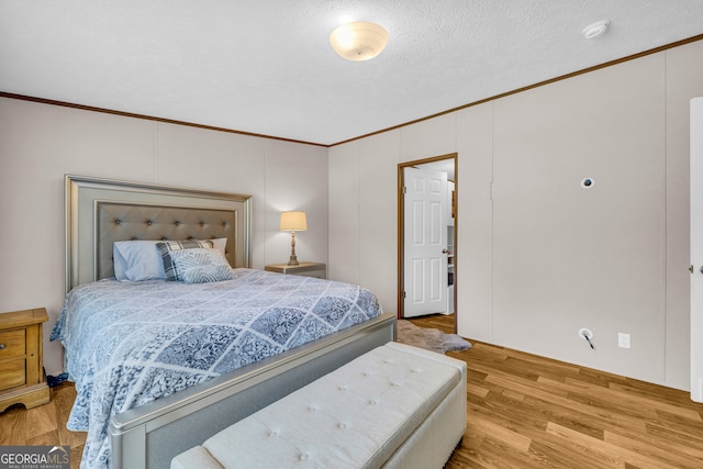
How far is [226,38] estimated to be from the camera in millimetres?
2008

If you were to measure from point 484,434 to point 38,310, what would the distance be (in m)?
3.29

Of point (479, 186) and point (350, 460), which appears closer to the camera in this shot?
point (350, 460)

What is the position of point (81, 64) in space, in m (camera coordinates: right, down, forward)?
(-1.87, -1.18, 2.24)

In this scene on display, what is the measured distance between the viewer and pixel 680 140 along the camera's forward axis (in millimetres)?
2152

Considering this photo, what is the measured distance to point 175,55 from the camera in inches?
85.7

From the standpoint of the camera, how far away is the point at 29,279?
8.59 feet

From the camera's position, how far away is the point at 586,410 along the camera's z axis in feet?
6.55

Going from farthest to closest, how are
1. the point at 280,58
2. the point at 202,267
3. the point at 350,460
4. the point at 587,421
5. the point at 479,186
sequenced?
the point at 479,186, the point at 202,267, the point at 280,58, the point at 587,421, the point at 350,460

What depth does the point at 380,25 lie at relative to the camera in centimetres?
187

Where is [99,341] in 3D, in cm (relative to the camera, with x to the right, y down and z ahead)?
(-107, 45, 138)

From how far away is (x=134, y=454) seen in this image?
1.10 metres

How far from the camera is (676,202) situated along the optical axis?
2164mm

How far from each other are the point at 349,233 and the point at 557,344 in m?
2.62

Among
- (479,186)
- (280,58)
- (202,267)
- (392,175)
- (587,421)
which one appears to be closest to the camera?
(587,421)

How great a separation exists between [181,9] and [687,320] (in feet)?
11.8

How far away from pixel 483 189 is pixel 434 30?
5.30 ft

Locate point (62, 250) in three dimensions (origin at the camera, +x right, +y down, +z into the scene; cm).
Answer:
(-245, 14, 275)

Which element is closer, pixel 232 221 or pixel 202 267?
pixel 202 267

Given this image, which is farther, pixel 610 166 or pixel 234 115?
pixel 234 115

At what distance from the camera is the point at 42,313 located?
2.40 m

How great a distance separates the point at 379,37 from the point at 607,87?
1831 millimetres

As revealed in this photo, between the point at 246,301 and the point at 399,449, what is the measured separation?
3.78 feet
